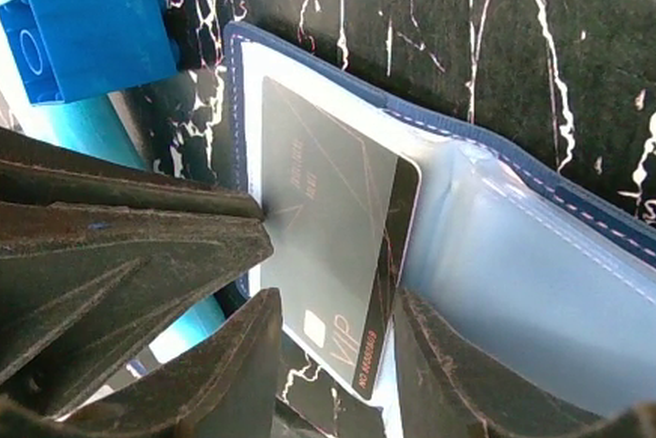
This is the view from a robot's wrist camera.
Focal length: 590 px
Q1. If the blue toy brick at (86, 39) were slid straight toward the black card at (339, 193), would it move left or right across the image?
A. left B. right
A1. B. right

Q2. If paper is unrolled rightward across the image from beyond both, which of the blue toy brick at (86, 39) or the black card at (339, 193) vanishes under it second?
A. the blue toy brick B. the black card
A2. B. the black card

